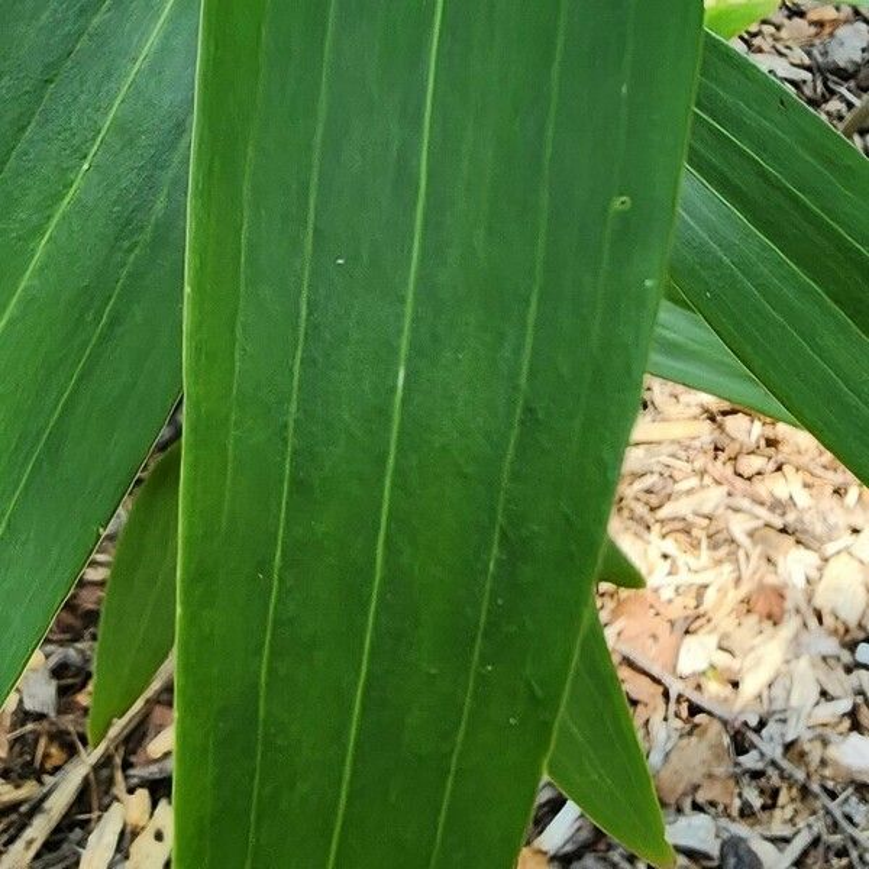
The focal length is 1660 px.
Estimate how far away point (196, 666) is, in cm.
38.1
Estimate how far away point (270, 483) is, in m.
0.38
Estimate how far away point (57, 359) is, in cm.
45.9
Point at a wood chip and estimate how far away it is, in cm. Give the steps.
Location: (669, 430)
Edge pixels: (632, 433), (714, 427)
Apparent size = sqrt((714 - 632)^2 + (433 - 427)^2) = 82 px
True size ≈ 4.0 cm
Depth = focal length * true size / apparent size = 1660 * 4.0 / 82 = 81.0 cm
